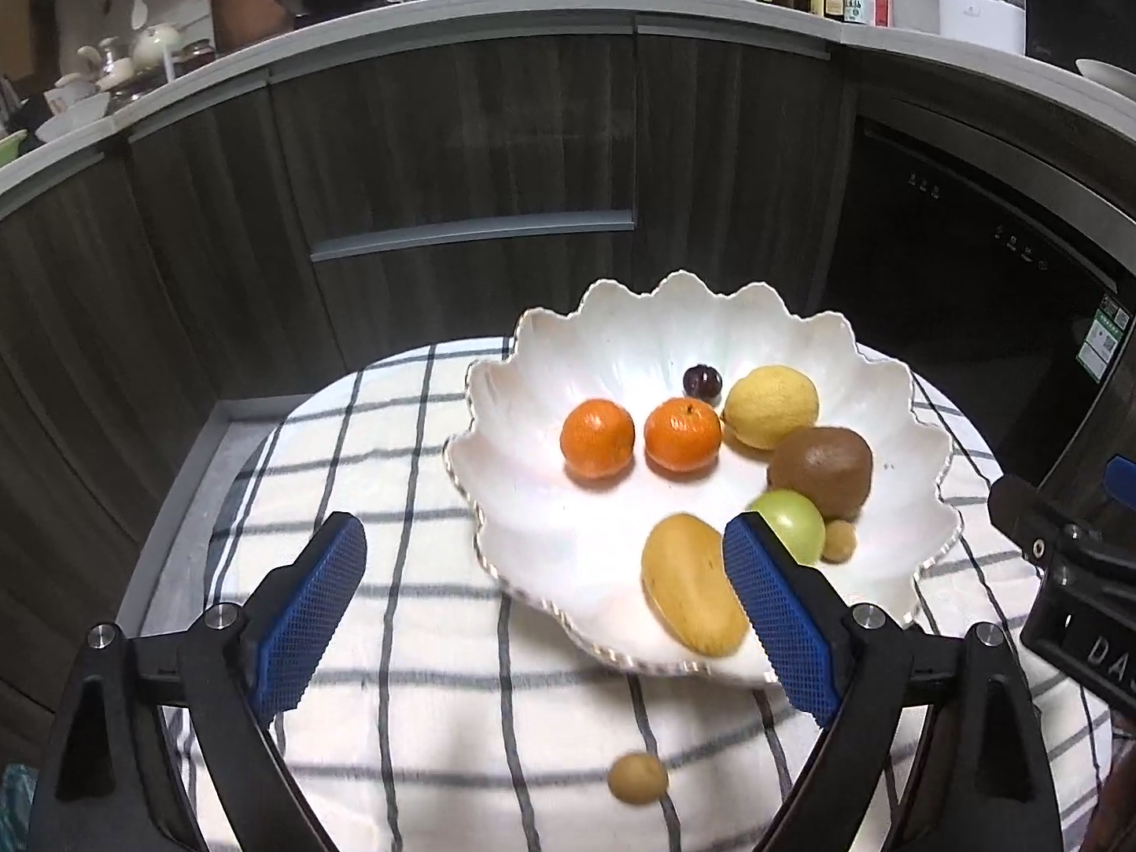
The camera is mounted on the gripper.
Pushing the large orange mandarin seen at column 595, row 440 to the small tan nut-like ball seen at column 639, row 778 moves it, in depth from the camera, closer
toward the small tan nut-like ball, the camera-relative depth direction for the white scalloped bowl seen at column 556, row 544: closer
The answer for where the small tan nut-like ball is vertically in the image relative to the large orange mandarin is down.
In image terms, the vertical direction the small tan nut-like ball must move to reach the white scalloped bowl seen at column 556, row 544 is up.
